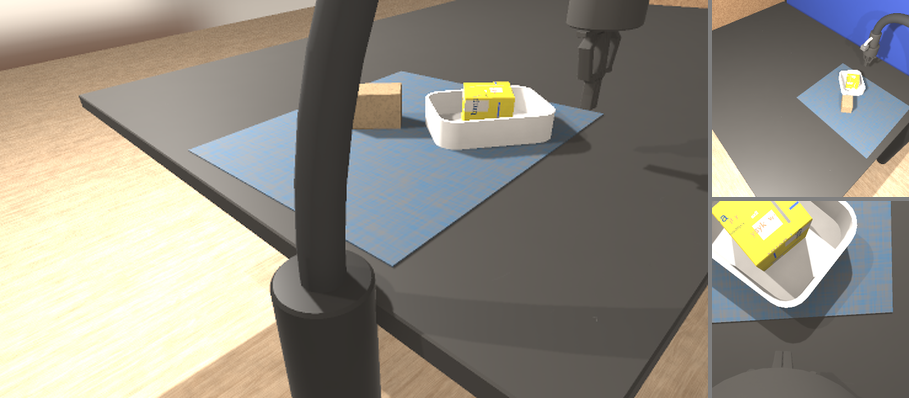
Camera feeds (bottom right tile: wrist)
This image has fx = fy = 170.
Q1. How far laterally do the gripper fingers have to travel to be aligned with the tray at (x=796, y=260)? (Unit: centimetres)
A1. 1.6 centimetres right

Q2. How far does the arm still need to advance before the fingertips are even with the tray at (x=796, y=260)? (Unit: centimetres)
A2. around 5.4 centimetres

